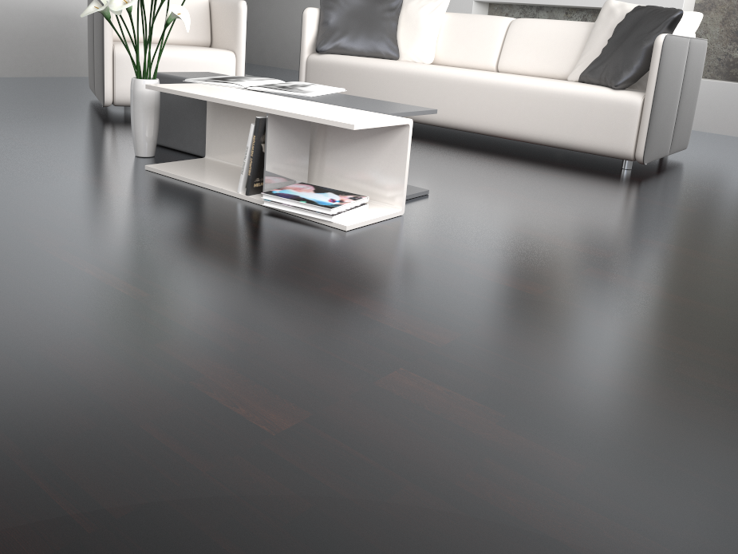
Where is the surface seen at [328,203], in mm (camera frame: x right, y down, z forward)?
(-125, -226, 2144)

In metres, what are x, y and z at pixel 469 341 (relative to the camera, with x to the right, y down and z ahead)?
(0.20, 0.13, 1.42)

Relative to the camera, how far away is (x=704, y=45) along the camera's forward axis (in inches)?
144

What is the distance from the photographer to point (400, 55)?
14.5 feet

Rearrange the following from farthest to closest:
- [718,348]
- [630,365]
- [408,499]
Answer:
[718,348] → [630,365] → [408,499]

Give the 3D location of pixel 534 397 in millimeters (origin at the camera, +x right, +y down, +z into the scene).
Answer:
(282, 204, 1230)

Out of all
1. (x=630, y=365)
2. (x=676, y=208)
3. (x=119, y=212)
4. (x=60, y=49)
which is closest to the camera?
(x=630, y=365)

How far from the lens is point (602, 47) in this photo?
3.70 metres

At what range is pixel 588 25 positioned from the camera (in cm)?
389

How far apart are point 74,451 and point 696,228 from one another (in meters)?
2.13

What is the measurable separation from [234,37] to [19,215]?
2221 mm

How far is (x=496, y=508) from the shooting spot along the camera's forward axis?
955 millimetres

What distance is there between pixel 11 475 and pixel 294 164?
5.11ft

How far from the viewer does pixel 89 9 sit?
7.92ft

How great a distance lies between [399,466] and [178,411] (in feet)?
1.14

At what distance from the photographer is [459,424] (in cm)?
113

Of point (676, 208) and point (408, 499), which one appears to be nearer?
point (408, 499)

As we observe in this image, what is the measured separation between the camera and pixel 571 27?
3.93 m

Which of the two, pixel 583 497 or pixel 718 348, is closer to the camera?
pixel 583 497

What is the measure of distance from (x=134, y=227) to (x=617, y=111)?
7.73ft

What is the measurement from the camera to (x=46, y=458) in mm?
976

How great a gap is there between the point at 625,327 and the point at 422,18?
335cm
